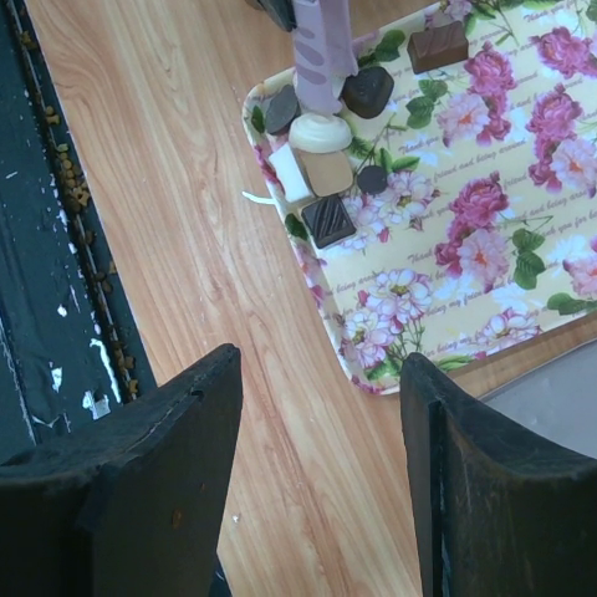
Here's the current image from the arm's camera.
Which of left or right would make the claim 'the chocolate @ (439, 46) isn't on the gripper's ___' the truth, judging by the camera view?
left

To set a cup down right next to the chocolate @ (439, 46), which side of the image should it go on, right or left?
right

